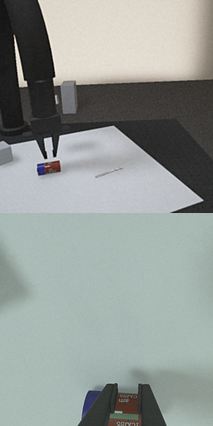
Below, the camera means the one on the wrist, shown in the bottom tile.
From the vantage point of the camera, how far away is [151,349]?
5.27 inches

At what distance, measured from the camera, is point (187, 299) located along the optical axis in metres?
0.12

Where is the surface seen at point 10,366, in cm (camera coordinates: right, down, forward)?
(-7.1, 3.5, 15.9)

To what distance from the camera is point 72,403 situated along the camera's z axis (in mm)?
163

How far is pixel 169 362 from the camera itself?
5.31 inches

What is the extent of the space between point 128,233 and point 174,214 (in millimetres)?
28

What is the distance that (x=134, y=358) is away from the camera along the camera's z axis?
139 mm

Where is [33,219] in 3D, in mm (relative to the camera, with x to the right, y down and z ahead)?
(-40, -58, 118)

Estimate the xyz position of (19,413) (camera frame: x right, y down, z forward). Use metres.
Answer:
(-0.072, 0.080, 0.176)

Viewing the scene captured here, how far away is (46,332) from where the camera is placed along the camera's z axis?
14.4 cm

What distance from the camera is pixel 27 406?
172mm

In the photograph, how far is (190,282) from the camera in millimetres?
113

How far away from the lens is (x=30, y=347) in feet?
0.49
